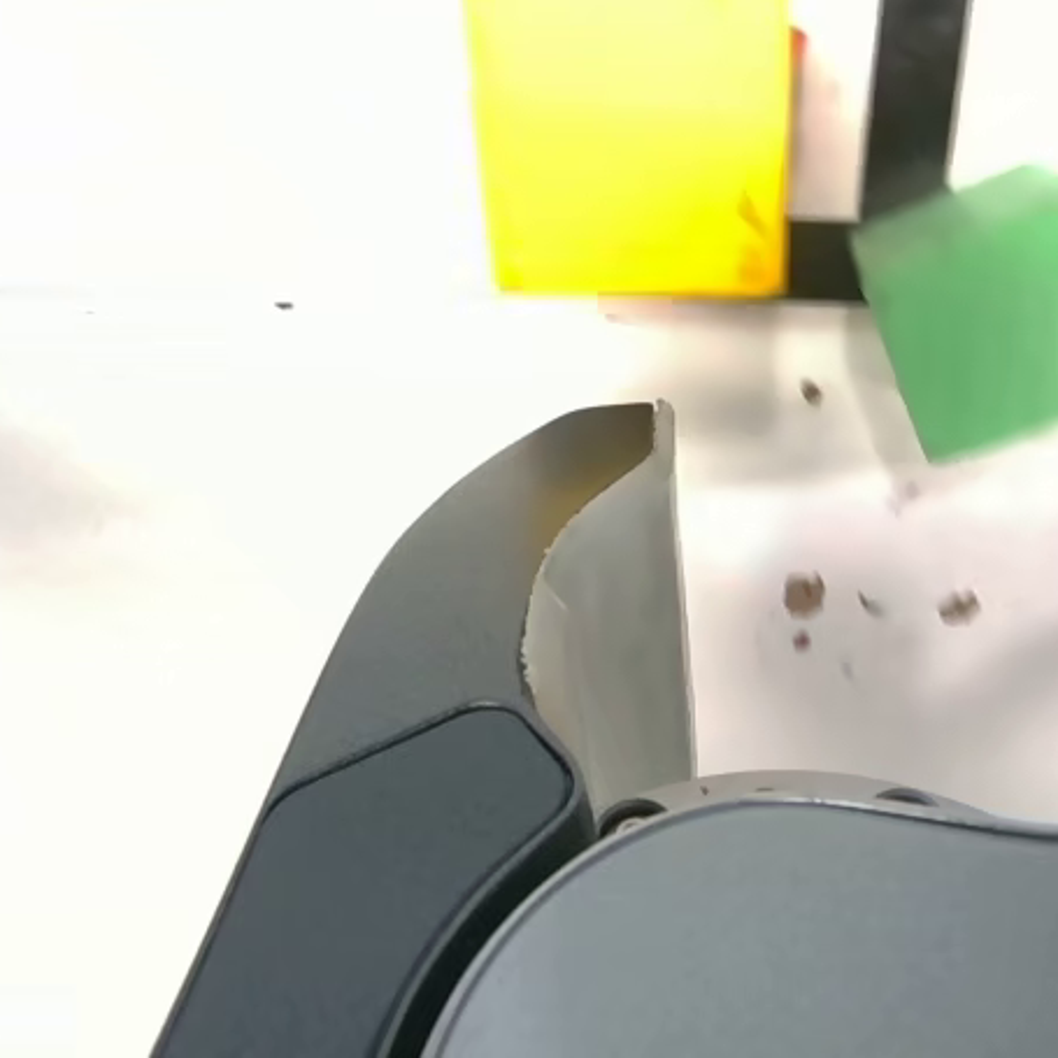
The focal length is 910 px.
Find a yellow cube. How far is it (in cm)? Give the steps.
Pixel: (628, 124)
Edges: (473, 120), (796, 120)
Apparent size = 796 − 473 = 323 px
Physical size ≈ 4.1 cm
Distance from the camera = focal length × physical size ÷ apparent size = 910 × 4.1 ÷ 323 = 11.6 cm
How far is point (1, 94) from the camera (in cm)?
19.9
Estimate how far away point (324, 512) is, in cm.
24.0
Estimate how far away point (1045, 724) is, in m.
0.248
